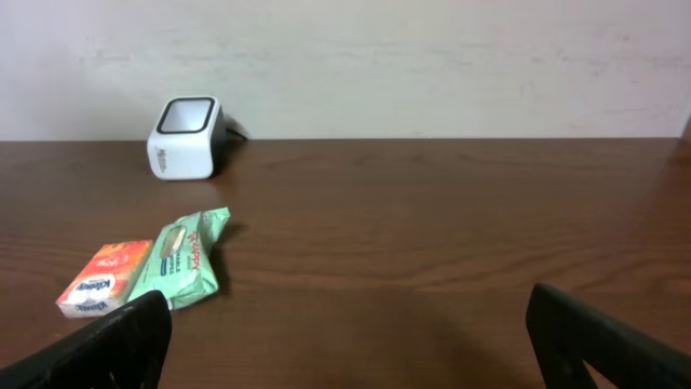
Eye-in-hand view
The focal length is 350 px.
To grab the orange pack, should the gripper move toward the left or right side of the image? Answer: left
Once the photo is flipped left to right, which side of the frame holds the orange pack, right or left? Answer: right
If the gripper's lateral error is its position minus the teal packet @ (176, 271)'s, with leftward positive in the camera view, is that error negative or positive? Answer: negative
